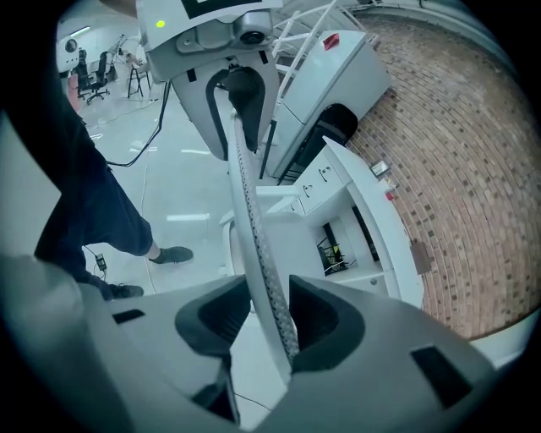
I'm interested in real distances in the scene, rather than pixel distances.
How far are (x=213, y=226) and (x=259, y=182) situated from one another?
0.67 metres

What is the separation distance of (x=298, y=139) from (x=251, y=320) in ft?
4.63

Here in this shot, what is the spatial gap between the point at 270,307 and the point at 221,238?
2.869ft

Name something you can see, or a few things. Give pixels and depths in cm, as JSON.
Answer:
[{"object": "backrest", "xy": [246, 194], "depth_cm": 8.7}]

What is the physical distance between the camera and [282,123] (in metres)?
1.05

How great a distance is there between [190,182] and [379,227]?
1282mm

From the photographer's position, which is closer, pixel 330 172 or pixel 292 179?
pixel 330 172

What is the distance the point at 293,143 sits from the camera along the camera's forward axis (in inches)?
39.98

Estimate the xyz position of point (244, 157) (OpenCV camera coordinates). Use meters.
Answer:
(-0.021, -0.048, 0.102)

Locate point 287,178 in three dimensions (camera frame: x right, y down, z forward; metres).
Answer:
(0.190, -0.386, 1.307)

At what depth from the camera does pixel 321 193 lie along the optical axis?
81.8 centimetres

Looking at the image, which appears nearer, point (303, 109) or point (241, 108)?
point (241, 108)

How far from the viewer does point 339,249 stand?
3.842ft

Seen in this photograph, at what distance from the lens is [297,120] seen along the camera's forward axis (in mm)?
889

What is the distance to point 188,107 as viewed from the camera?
0.08 m

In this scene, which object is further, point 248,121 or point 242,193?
point 248,121

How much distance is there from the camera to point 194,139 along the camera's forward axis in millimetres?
1172

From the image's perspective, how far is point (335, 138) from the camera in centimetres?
96.2
